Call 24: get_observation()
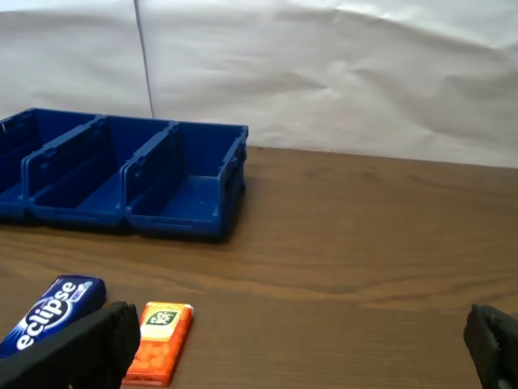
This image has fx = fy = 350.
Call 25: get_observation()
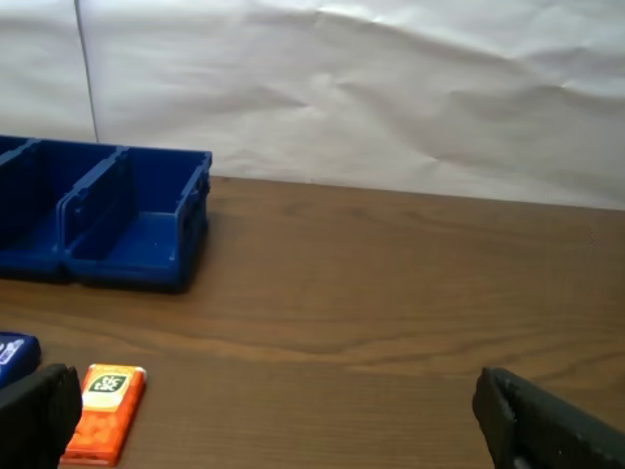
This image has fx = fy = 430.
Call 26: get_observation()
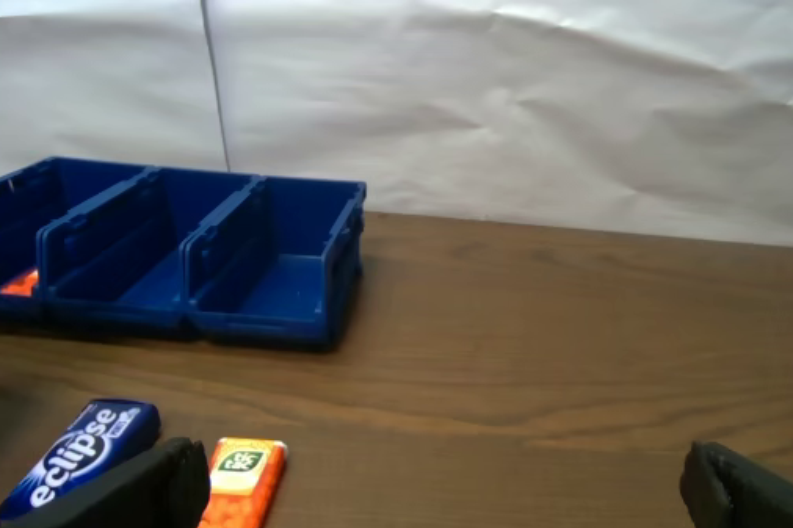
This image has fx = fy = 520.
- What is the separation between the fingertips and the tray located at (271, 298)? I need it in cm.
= 36.6
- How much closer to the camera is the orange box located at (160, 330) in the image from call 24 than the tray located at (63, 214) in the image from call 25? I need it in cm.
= 8.5
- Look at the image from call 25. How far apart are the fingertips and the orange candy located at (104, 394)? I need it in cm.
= 20.6
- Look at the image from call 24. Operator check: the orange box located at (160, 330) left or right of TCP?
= left
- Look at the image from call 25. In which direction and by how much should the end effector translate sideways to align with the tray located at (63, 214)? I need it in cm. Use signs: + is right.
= -18.2
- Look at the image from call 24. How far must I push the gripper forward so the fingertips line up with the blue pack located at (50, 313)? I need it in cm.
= 10.9
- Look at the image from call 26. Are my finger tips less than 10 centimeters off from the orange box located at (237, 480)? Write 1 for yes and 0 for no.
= 0
